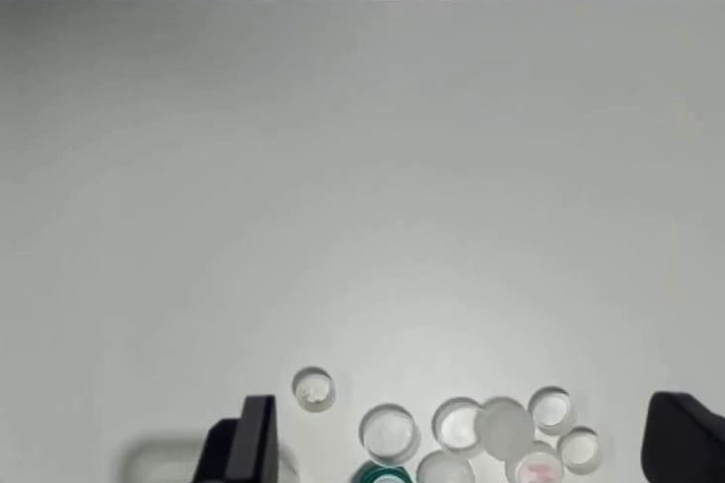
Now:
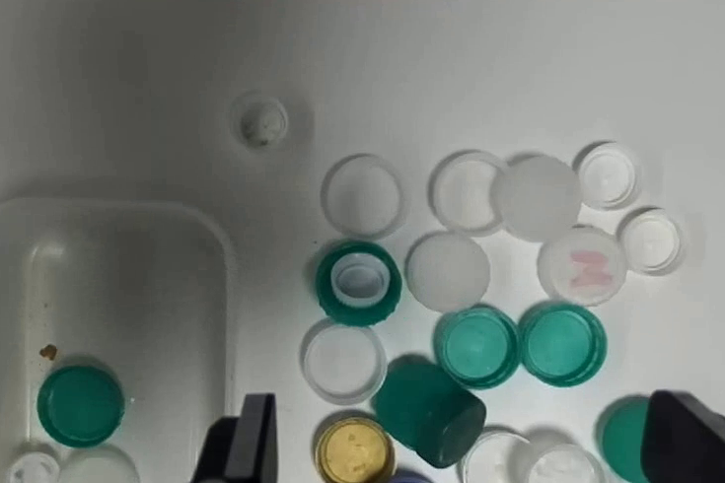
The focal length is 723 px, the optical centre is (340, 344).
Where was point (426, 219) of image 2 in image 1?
[431, 443]
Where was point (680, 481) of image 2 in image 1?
on the gripper
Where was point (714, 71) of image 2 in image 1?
[625, 335]
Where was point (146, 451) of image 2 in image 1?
out of view
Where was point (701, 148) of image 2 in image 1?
[615, 386]
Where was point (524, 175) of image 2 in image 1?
[496, 412]
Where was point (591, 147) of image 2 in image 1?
[542, 390]
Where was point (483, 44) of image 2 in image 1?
[469, 326]
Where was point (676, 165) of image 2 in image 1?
[598, 398]
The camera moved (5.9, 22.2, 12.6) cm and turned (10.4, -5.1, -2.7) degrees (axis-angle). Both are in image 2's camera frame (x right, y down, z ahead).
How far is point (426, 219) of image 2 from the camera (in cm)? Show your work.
In image 1: (431, 443)
Lens distortion: small
With the camera's turn undone = (431, 443) rotated by (-10.4, 5.1, 2.7) degrees = (495, 591)
Shift in y = 591 - 219 = 372 px
Pixels from centre = 591 - 344 = 247 px
Depth = (focal length * move down - pixels from centre * move ahead) / shift = (723 * 22.2 - 247 * 12.6) / 372 = (16050.6 - 3112.2) / 372 = 12938.4 / 372 = 34.8 cm
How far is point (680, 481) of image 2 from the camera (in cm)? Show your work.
In image 1: it moves with the camera, so can't triangulate
Depth ≈ 15.1 cm
